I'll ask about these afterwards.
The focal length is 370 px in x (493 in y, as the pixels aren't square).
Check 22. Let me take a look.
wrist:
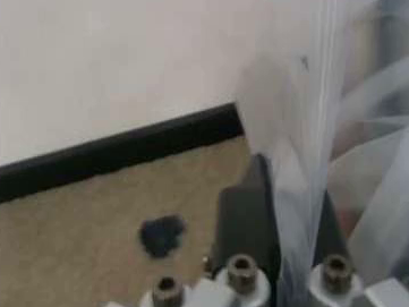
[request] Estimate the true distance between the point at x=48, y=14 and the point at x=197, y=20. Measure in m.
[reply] 0.163 meters
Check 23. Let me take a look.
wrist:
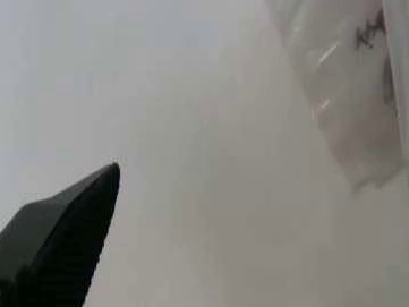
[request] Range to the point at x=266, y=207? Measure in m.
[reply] 0.402 meters
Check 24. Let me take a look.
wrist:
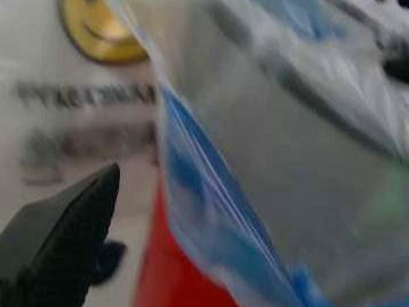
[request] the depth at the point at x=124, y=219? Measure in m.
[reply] 0.474 meters
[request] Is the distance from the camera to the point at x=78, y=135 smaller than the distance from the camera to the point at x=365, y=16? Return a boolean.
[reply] false
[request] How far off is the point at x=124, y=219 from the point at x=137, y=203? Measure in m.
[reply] 0.021 meters
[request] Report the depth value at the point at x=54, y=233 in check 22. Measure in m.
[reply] 0.508 meters
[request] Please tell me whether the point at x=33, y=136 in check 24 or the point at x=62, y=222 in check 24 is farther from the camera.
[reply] the point at x=33, y=136 in check 24
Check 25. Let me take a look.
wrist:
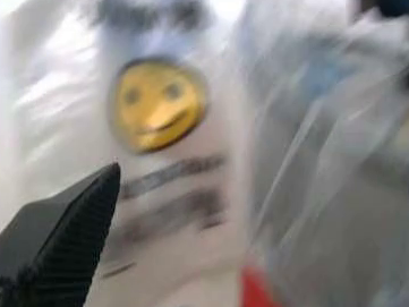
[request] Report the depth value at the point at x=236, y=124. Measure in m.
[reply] 0.510 meters
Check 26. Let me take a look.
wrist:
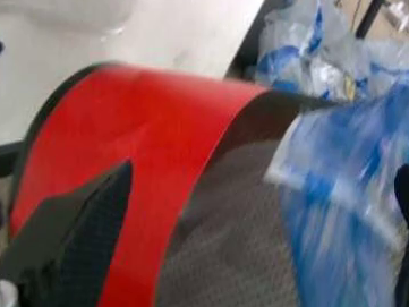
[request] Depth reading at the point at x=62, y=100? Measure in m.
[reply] 0.279 meters
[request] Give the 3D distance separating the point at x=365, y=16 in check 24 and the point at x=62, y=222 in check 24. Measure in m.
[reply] 0.324 meters
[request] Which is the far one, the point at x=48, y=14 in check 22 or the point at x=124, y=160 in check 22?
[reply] the point at x=124, y=160 in check 22
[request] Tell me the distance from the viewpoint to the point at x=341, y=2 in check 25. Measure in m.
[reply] 0.720 meters
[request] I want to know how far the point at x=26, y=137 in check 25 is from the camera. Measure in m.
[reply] 0.377 meters
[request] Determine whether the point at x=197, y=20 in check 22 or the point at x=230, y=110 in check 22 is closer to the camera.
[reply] the point at x=197, y=20 in check 22
